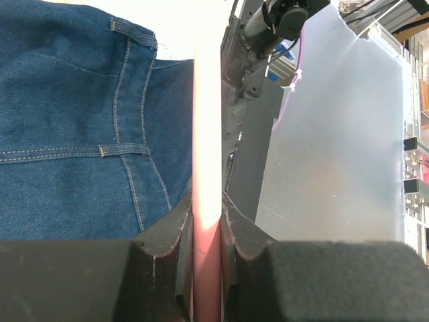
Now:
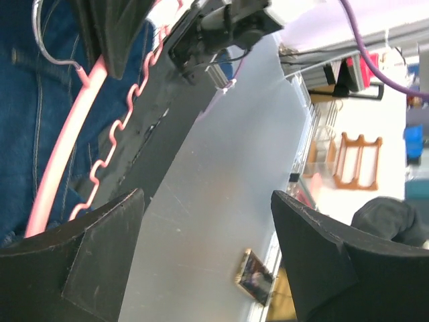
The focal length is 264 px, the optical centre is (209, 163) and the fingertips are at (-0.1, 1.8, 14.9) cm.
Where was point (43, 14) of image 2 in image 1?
[111, 104]
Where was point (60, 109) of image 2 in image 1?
[148, 178]
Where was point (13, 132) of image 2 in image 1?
[119, 216]
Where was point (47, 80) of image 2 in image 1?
[130, 158]
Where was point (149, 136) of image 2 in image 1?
[232, 165]
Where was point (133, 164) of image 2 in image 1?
[225, 198]
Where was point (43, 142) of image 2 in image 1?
[144, 213]
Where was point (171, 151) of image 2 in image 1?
[257, 171]
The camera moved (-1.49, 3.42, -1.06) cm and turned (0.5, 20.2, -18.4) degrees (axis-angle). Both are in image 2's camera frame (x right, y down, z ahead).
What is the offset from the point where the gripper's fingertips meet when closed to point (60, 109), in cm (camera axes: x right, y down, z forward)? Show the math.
Match in image 1: (148, 178)
Lens distortion: small
With the camera's turn undone = (148, 178) rotated by (-0.5, -20.2, 18.4) degrees = (35, 143)
Disparity in y = 143 − 109 = 34 px
Pixels from centre = 143 − 163 = -20 px
Depth = (focal length × move down − pixels from centre × move ahead) ÷ disparity = (264 × 3.42 − (-20) × (-1.06)) ÷ 34 = (902.88 − 21.2) ÷ 34 = 881.68 ÷ 34 = 25.9 cm
Right of the camera ≈ -14.8 cm
Down from the camera ≈ -5.3 cm
Offset = (right, down, depth) − fingertips = (-14.8, -5.3, 25.9) − (-0.1, 1.8, 14.9) = (-14.7, -7.1, 11.0) cm
Is that point where the fingertips would close? no
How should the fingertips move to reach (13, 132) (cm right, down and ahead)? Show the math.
Match in image 1: (119, 216)
Lens distortion: small
With the camera's turn undone = (119, 216) rotated by (-0.5, -20.2, 18.4) degrees = (-21, 175)
Disparity in y = 175 − 132 = 43 px
Pixels from centre = 175 − 163 = 12 px
Depth = (focal length × move down − pixels from centre × move ahead) ÷ disparity = (264 × 3.42 − 12 × (-1.06)) ÷ 43 = (902.88 − (-12.72)) ÷ 43 = 915.6 ÷ 43 = 21.3 cm
Right of the camera ≈ -16.1 cm
Down from the camera ≈ -2.5 cm
Offset = (right, down, depth) − fingertips = (-16.1, -2.5, 21.3) − (-0.1, 1.8, 14.9) = (-16.0, -4.3, 6.4) cm
Is that point where the fingertips would close? no
